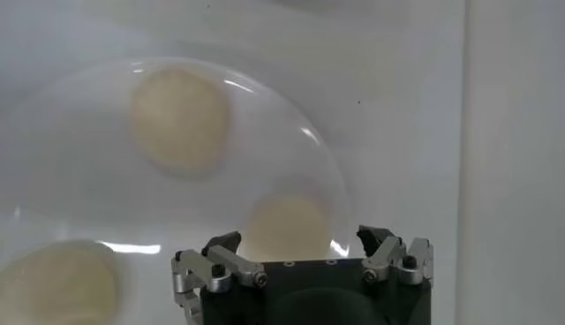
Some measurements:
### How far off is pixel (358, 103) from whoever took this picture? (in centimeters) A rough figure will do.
34

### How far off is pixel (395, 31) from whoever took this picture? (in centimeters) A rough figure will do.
36

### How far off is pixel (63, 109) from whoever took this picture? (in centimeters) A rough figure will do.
23

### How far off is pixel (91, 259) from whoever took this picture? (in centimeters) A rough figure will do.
24

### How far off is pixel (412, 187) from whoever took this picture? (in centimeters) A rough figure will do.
35

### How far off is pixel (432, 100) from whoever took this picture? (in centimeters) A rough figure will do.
37

